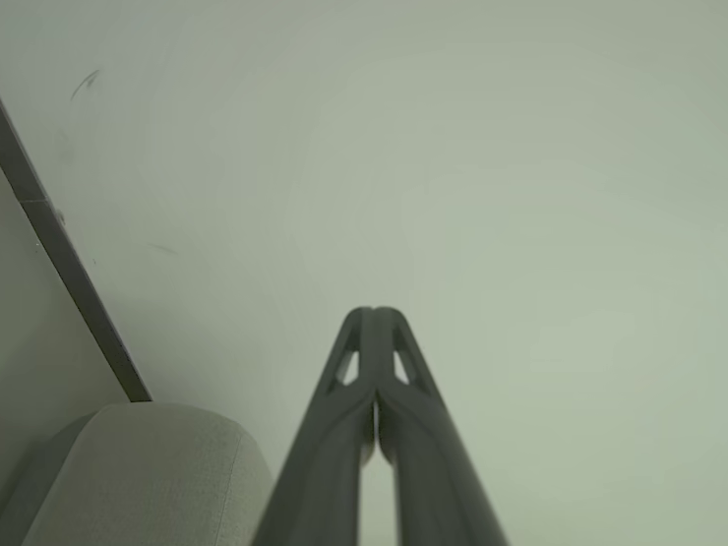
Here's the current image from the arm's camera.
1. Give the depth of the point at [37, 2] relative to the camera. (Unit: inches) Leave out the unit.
23
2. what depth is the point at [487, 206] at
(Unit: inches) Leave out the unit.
29
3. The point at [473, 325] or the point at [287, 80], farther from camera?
point at [473, 325]
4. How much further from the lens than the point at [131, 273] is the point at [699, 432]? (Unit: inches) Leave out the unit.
8
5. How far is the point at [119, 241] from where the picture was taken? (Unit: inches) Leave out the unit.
29
